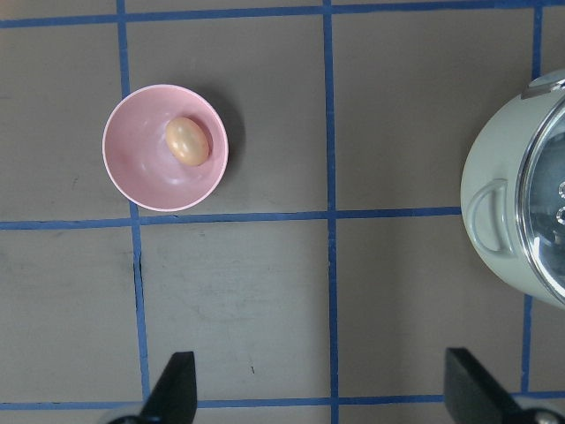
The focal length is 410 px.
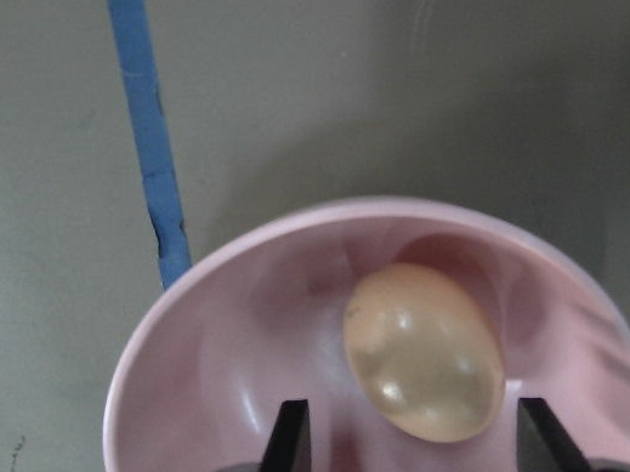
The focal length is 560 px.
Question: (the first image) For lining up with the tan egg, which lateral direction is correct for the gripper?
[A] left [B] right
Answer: A

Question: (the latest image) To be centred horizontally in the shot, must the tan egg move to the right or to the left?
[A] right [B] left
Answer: B

